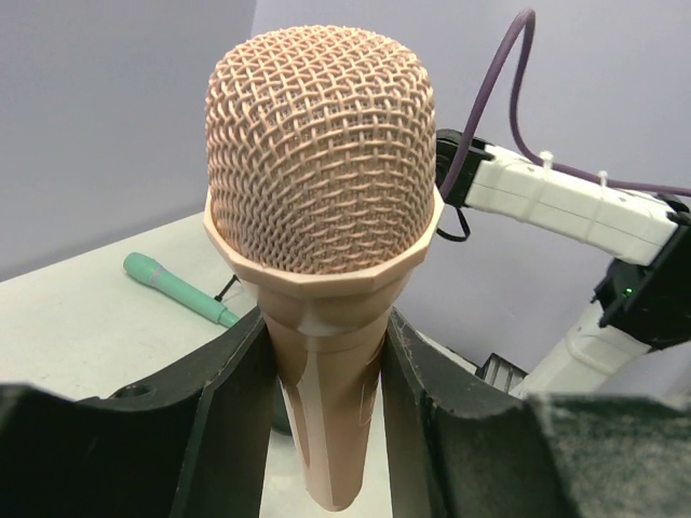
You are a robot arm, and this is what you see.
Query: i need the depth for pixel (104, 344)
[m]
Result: It's 0.624 m away.
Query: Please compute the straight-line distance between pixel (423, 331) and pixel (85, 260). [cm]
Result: About 68.2 cm apart.
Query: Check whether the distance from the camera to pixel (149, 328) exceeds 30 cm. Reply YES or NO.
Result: YES
